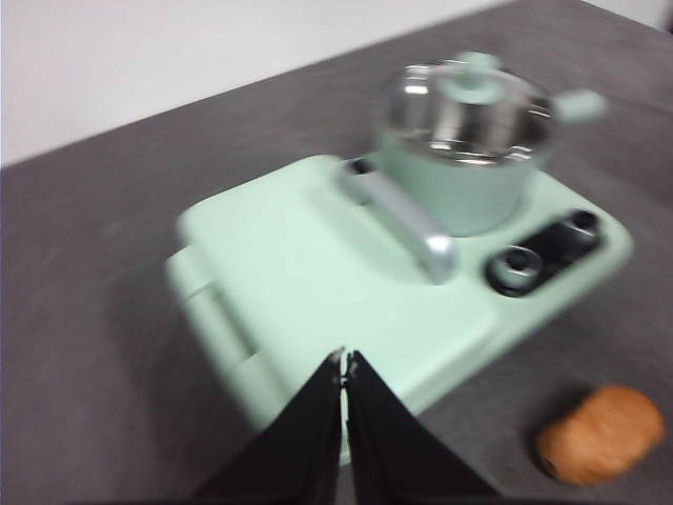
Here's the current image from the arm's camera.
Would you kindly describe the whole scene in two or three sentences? A mint green, stove-like toy with a silver bar and two dark-based knobs sits on a dark grey surface, with a green and silver pot at its far end. A lumpy orange-brown object rests on the surface at the lower right, and a pale area is visible at the upper left. The dark fingers of a gripper come in from the bottom of the view.
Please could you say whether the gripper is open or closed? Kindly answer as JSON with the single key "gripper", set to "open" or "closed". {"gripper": "closed"}
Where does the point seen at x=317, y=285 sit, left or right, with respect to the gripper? Left.
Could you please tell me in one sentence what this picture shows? A black gripper reaches over a mint green, stove-like toy with a pot on it, while a lumpy orange-brown object lies nearby on a dark surface.
